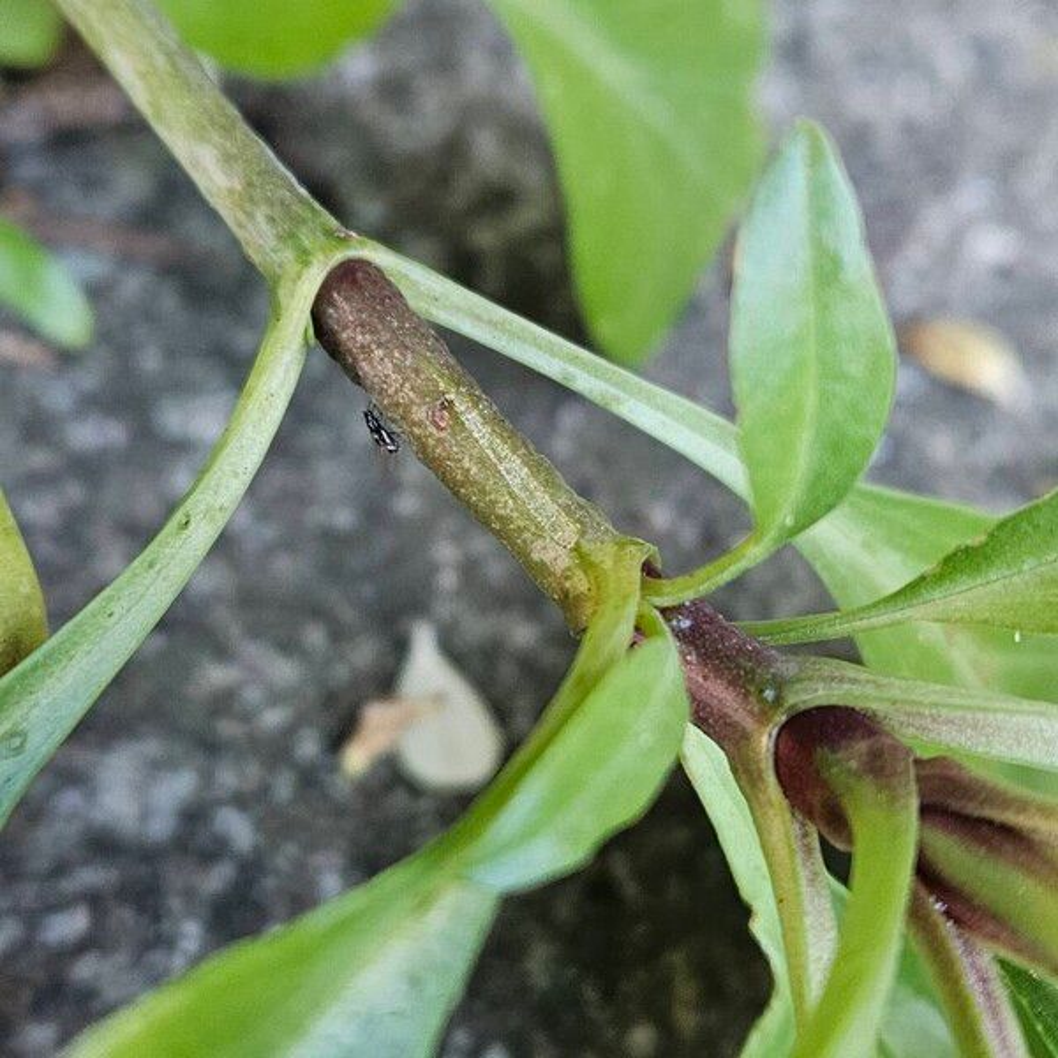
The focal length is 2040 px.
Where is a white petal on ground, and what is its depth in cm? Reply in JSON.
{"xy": [447, 725], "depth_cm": 17.5}
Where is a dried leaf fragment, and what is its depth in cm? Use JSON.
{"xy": [379, 730], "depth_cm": 17.3}
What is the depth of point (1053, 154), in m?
0.230
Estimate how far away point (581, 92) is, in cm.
19.0
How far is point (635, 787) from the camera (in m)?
0.097
